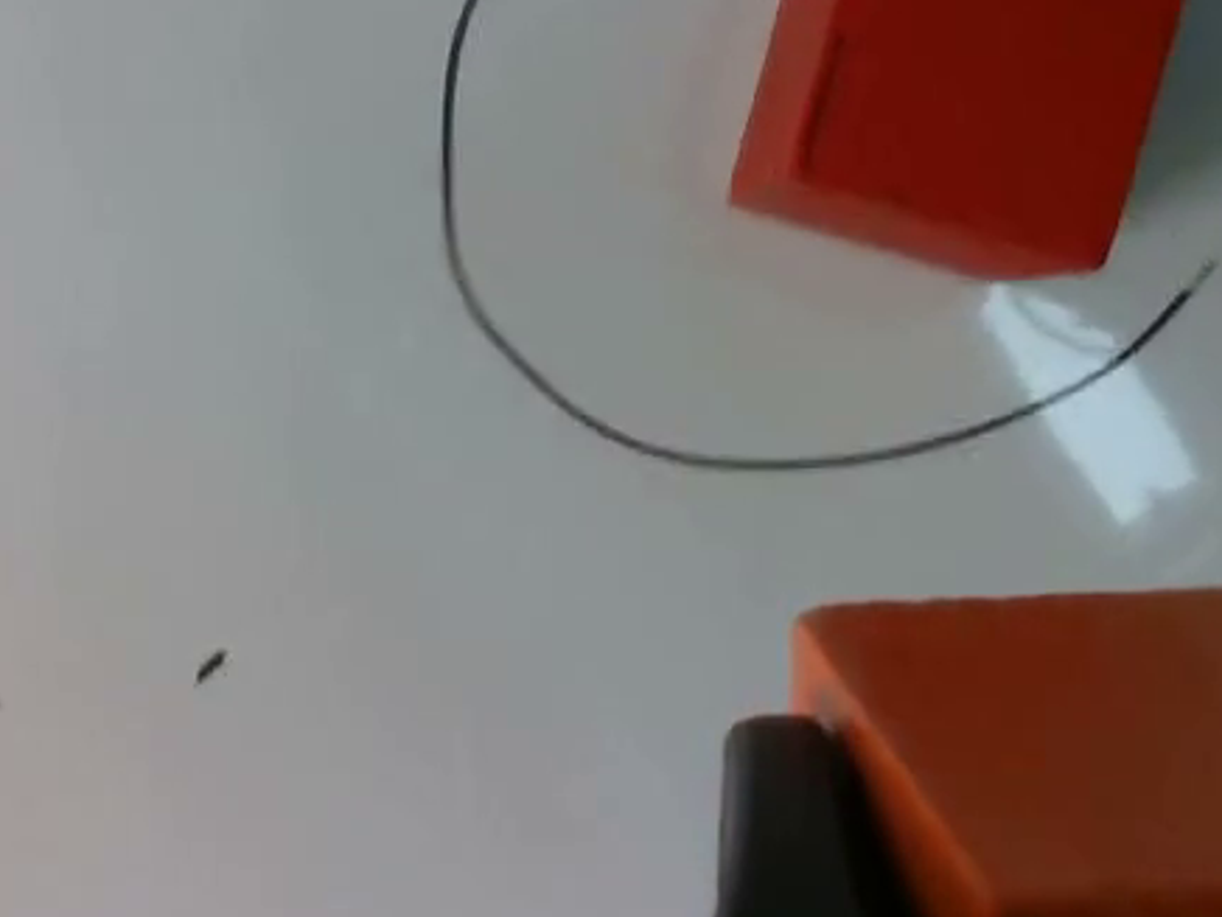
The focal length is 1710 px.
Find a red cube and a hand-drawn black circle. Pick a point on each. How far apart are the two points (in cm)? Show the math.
Red cube: at (979, 15), depth ~ 24.3 cm
Hand-drawn black circle: at (822, 464), depth ~ 29.9 cm
Offset in the image plane ~ 6.8 cm
Depth offset = 29.9 - 24.3 = 5.6 cm
Total distance = sqrt(offset in the image plane**2 + depth offset**2) = sqrt(6.8**2 + 5.6**2) = 8.8 cm
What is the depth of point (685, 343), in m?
0.296
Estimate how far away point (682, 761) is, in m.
0.298
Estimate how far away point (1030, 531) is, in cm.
30.2
